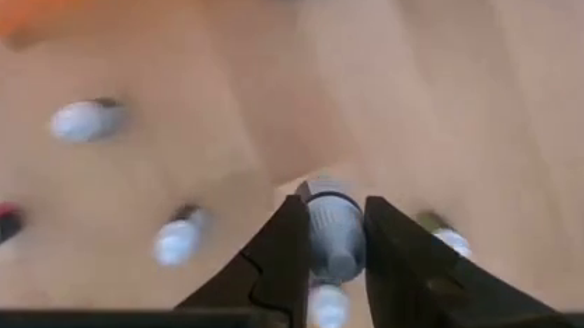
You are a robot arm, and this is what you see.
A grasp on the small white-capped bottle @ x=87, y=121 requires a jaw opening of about 1.7 centimetres.
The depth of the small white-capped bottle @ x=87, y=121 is 19.4 centimetres.
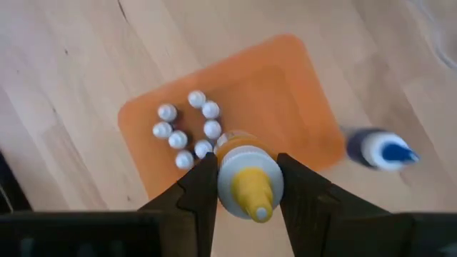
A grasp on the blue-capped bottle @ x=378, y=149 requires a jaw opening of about 3.0 centimetres.
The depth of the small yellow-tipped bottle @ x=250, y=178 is 8.2 centimetres.
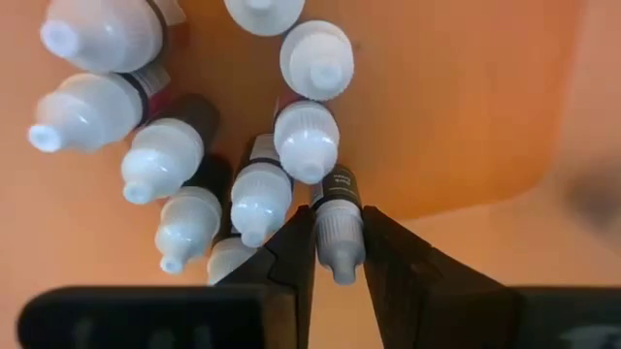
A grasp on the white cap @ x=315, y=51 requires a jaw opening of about 1.7 centimetres.
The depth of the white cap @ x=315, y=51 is 6.8 centimetres.
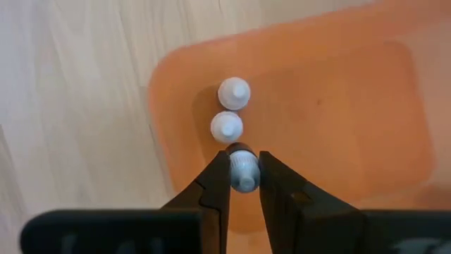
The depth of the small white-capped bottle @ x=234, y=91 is 13.4 centimetres.
